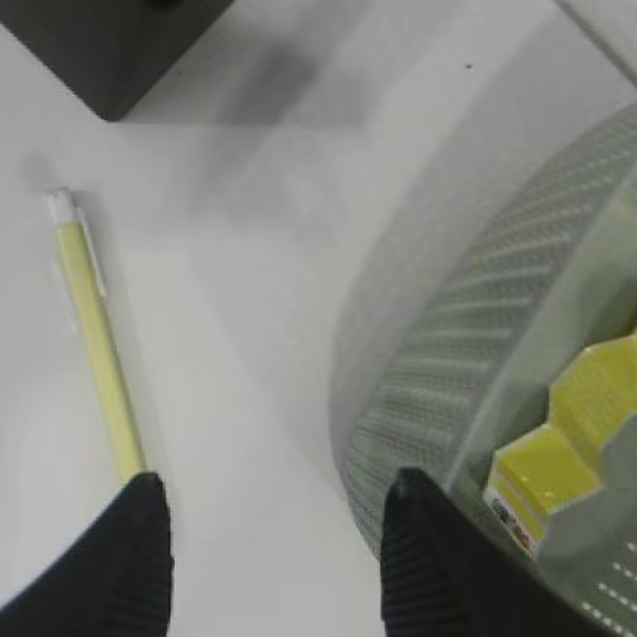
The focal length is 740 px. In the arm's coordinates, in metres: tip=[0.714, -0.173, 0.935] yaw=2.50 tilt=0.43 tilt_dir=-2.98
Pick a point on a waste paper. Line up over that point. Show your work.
Waste paper: at (590, 418)
Spot straight below the gripper: (139, 362)
Gap right in the image ≈ 0.182 m
Gap up in the image ≈ -0.033 m
Image right, in the arm's axes = (cos(yaw), sin(yaw)) = (cos(2.50), sin(2.50)) = (-0.801, 0.598)
Image up, in the arm's axes = (-sin(yaw), cos(yaw)) = (-0.598, -0.801)
Move = gap right × image right + gap up × image up = 0.182 × (-0.801, 0.598) + (-0.033) × (-0.598, -0.801) = (-0.126, 0.135) m
Goal = tip + move = (0.714, -0.173) + (-0.126, 0.135) = (0.588, -0.038) m
Distance to move = √((-0.126)² + 0.135²) = 0.185 m
Lined up to begin with (within 0.02 m)? 0.185 ≥ 0.02, so no
